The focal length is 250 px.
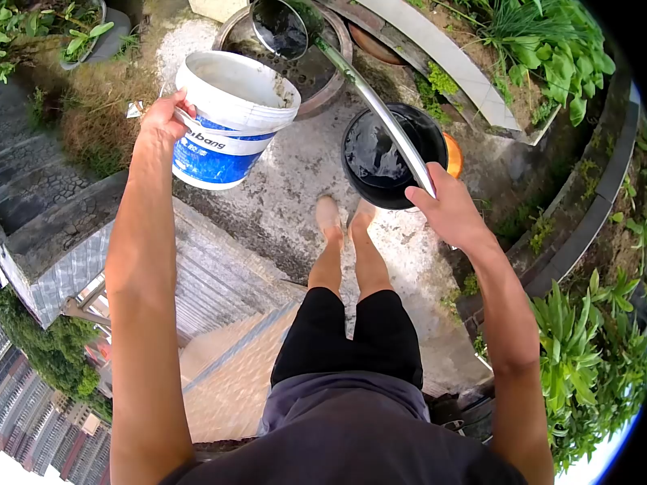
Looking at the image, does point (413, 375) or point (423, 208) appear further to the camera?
point (413, 375)

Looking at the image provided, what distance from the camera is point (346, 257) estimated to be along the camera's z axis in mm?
1198

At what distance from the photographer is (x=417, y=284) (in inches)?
48.71

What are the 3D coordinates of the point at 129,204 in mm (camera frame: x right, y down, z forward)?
(-227, -49, 228)

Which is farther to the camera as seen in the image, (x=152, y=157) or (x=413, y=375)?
(x=413, y=375)

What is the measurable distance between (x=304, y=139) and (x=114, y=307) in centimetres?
93.4

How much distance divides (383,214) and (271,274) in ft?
2.070

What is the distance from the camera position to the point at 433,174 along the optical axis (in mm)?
309

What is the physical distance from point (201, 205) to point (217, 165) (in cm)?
73.1

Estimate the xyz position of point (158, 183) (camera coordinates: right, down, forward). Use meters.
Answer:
(-0.214, -0.081, 0.271)

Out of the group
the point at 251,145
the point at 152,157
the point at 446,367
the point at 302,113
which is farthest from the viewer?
the point at 446,367

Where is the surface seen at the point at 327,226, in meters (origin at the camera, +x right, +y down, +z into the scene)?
(0.019, -0.068, 1.060)

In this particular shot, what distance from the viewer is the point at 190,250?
5.180 ft

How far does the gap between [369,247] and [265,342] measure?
95.5cm

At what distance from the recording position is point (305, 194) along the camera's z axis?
105.5 cm

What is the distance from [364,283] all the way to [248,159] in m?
0.510

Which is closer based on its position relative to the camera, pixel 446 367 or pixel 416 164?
pixel 416 164

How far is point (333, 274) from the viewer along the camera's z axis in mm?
814

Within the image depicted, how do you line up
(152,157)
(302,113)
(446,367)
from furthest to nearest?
(446,367) > (302,113) > (152,157)

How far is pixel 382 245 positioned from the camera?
1153 millimetres

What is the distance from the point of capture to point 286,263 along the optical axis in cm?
121.6

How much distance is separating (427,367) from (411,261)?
0.998m

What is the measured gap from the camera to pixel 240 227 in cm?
113.8
